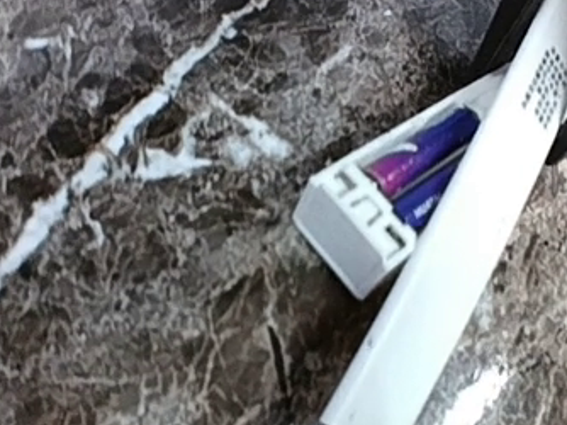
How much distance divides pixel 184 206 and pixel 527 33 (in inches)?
4.35

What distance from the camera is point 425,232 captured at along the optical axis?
13.8 centimetres

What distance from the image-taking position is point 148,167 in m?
0.153

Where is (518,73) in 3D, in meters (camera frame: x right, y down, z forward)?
(0.065, -0.039, 0.151)

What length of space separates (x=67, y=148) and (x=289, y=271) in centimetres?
6.8

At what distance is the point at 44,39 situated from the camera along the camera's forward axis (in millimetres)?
159

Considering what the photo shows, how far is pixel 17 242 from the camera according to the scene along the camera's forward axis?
135mm

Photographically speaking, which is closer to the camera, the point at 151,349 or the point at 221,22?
the point at 151,349

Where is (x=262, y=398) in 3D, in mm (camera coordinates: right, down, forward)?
(-5, 45, 138)

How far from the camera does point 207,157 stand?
0.159 m

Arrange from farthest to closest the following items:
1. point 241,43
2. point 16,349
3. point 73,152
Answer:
point 241,43, point 73,152, point 16,349

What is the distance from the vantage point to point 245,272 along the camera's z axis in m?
0.149

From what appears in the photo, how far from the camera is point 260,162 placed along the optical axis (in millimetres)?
162

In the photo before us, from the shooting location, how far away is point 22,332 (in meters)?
0.128

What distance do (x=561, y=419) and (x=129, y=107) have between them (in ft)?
0.521

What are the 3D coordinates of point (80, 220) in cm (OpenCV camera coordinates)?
(-5.2, 0.1, 14.2)

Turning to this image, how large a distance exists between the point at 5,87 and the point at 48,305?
6.4cm

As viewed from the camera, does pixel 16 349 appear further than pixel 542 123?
No

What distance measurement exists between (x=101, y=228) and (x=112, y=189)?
0.44 inches

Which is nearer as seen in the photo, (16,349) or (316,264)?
(16,349)

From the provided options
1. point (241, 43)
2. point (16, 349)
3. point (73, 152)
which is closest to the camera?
point (16, 349)

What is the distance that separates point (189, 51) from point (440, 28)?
0.316ft

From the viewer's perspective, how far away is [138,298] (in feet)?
0.456
